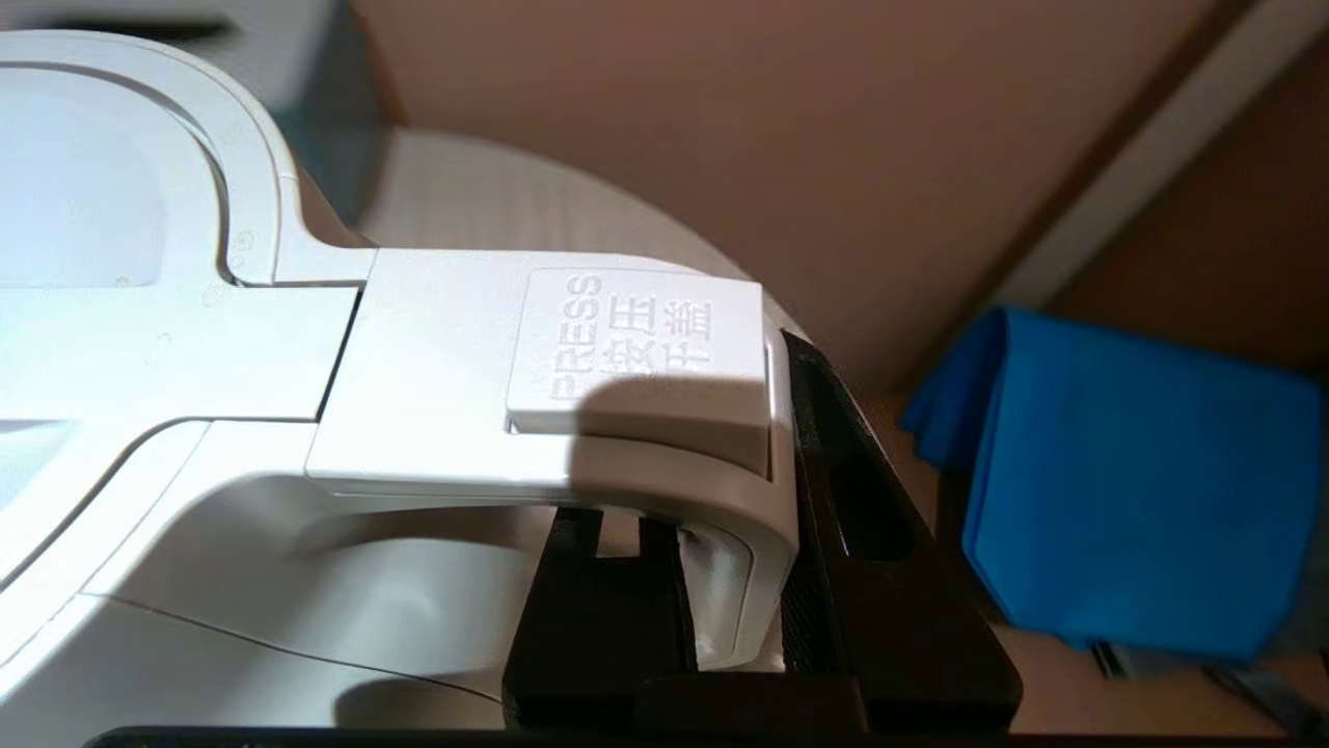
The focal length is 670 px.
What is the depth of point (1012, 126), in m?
0.439
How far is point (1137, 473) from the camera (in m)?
0.502
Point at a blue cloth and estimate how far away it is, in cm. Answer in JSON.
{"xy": [1141, 479], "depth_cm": 50.2}
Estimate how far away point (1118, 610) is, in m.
0.501
